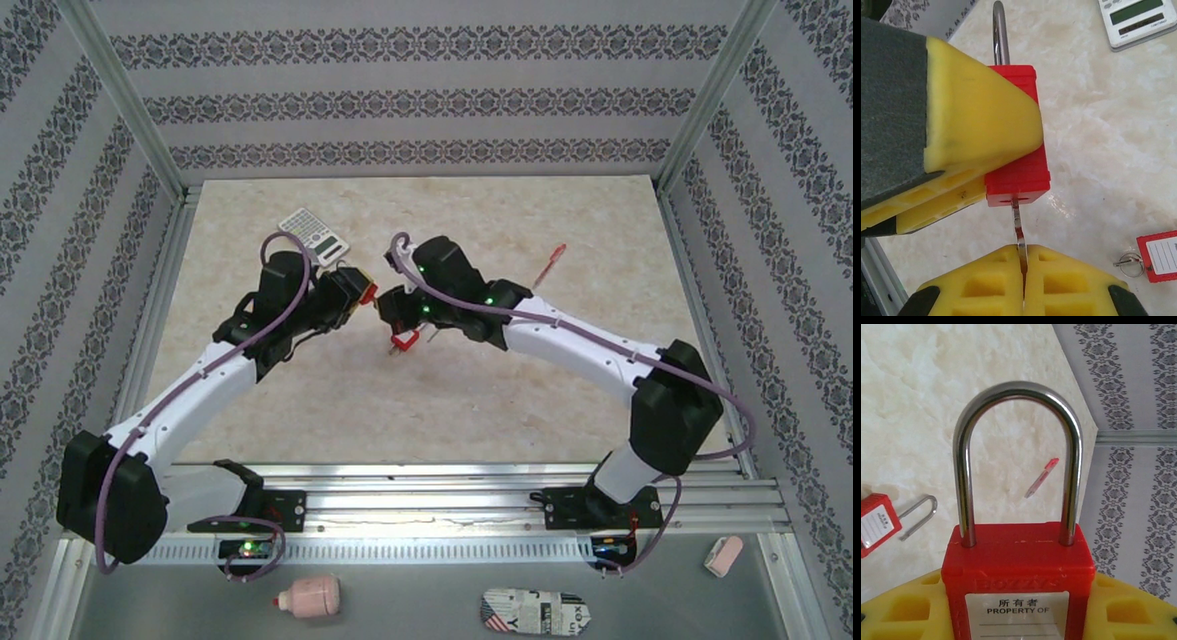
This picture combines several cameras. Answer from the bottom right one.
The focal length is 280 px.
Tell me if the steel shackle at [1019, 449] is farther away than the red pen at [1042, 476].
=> no
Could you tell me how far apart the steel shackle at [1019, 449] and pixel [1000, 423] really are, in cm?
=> 7.0
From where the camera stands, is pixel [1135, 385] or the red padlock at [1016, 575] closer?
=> red padlock at [1016, 575]
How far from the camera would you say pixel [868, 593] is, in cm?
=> 25.6
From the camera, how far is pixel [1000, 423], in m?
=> 0.418
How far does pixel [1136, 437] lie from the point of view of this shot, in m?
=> 0.828
